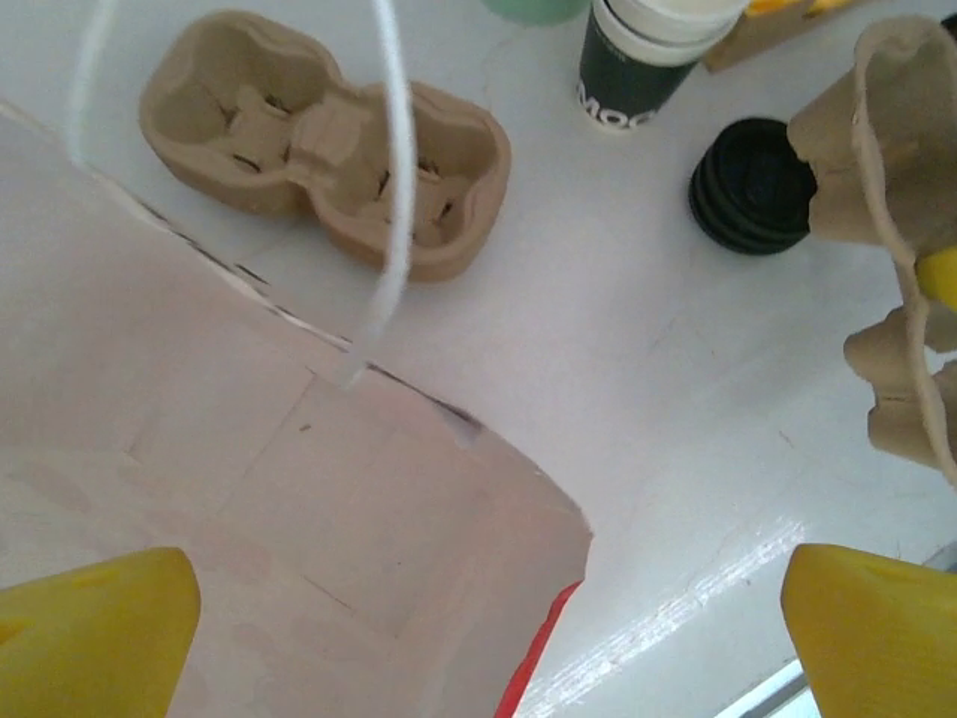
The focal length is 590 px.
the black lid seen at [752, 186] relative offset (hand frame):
Right 183 mm, then up 5 mm, then forward 342 mm
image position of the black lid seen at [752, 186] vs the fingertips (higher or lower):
Higher
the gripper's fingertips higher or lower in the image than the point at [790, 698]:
Higher
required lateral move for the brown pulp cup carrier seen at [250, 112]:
Left
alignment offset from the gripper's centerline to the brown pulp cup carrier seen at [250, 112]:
Left 153 mm, then up 51 mm
